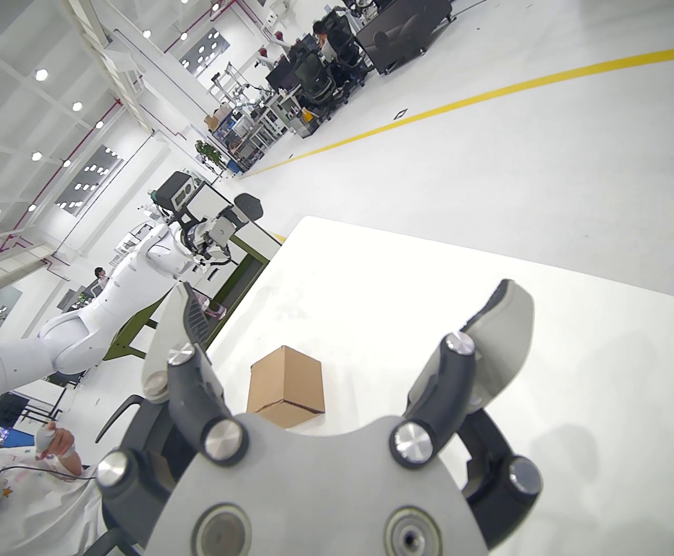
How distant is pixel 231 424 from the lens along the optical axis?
0.06 metres

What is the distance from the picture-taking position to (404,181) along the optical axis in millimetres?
1704

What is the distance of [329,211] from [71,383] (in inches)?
168.77

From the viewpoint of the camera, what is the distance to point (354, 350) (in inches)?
15.13

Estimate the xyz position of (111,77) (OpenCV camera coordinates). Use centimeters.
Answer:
(-384.4, -317.6, 386.5)

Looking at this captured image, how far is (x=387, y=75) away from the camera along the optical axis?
10.441 feet

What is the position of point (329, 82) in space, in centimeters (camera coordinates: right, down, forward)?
(-8.4, -250.8, 339.3)

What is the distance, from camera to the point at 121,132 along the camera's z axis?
179.06 inches

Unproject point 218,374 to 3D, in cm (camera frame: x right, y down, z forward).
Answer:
(-29.6, 27.8, 61.1)

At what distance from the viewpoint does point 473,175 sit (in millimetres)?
1320

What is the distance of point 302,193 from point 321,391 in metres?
2.62

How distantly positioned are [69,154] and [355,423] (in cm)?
659.2

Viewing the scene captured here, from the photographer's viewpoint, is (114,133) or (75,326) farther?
(114,133)

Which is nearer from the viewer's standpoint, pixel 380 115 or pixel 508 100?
pixel 508 100

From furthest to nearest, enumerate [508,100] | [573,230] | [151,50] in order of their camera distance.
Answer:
1. [151,50]
2. [508,100]
3. [573,230]

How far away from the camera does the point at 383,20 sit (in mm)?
2567

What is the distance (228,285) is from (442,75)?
2.65m

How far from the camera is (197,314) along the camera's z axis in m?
0.10

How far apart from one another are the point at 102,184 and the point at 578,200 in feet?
21.55

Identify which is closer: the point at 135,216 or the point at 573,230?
the point at 573,230

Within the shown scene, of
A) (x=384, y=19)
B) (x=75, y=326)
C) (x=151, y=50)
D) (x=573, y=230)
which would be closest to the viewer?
(x=75, y=326)

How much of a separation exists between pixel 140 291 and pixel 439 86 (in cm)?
272.4

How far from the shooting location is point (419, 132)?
1.95 m
